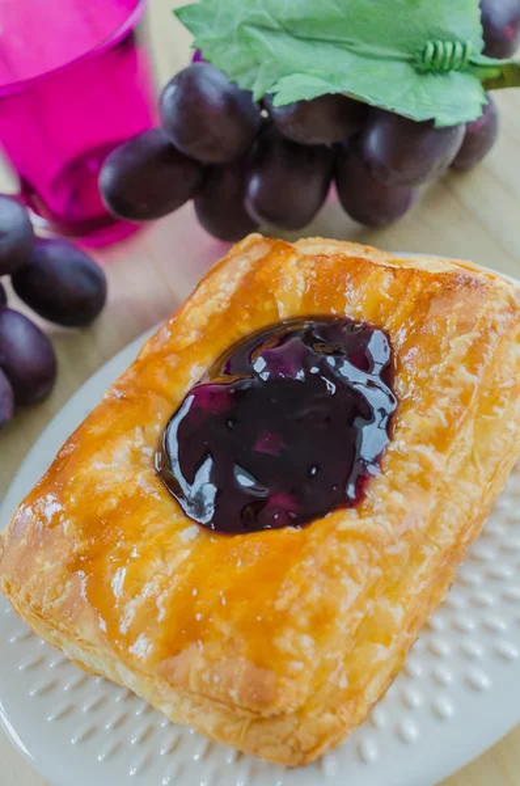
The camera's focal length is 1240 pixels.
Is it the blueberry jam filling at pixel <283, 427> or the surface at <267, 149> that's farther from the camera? the surface at <267, 149>
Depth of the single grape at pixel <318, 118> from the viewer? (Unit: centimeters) around 28.3 centimeters
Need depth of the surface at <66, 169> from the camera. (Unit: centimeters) around 33.2 centimeters
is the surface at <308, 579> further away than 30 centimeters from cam no
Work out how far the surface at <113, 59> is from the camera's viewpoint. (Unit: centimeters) around 30.8 centimeters
